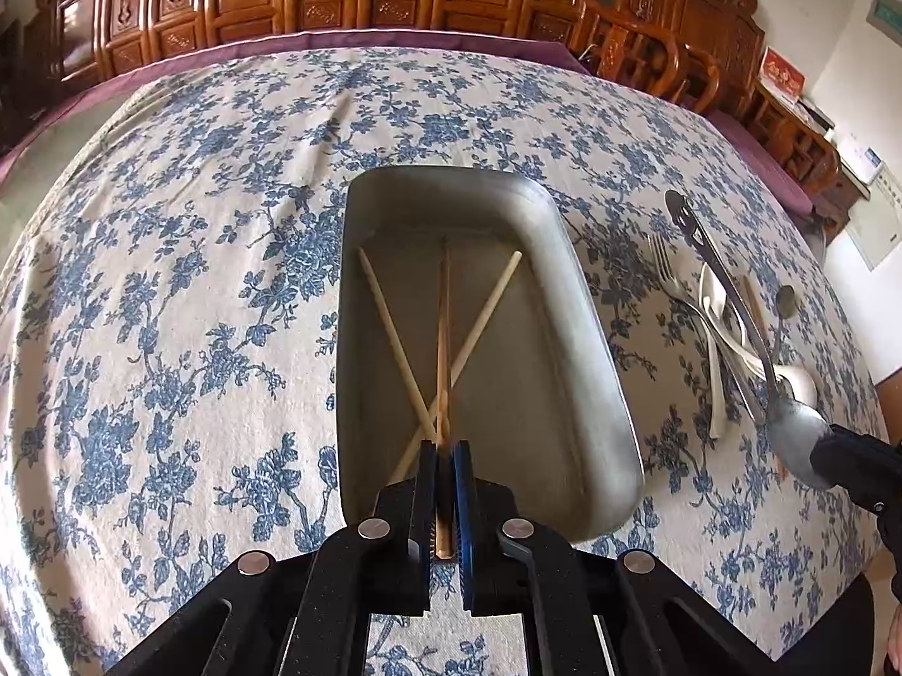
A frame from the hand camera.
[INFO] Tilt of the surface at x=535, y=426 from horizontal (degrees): 1
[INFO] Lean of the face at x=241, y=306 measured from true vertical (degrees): 90
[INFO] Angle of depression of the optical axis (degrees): 58
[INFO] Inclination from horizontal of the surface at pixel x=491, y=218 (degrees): 83
